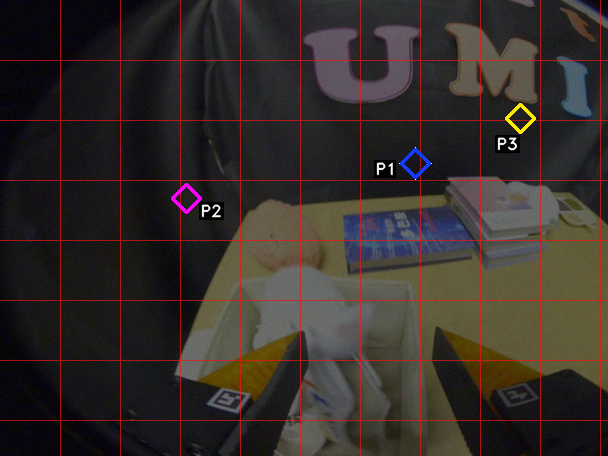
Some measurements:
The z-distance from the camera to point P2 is 698 mm.
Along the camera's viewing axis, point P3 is 505 mm out.
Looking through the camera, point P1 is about 697 mm away.
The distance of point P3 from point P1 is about 422 mm.
